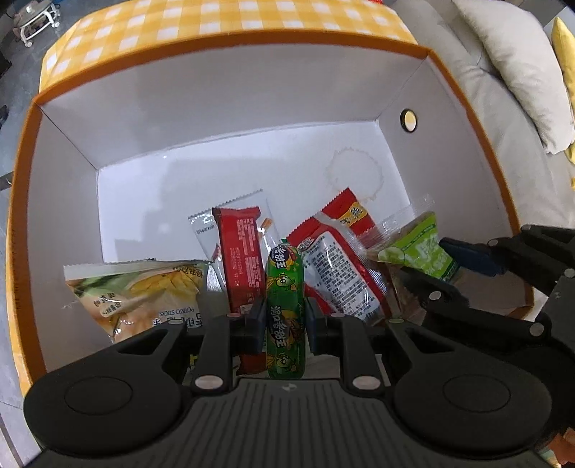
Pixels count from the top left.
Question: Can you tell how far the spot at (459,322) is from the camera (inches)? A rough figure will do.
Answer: 4 in

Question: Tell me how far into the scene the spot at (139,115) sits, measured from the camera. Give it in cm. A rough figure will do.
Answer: 16 cm

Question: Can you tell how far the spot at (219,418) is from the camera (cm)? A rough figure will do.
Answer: 5 cm

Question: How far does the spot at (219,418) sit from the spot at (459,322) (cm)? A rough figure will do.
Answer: 11 cm

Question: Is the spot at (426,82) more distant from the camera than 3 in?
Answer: Yes

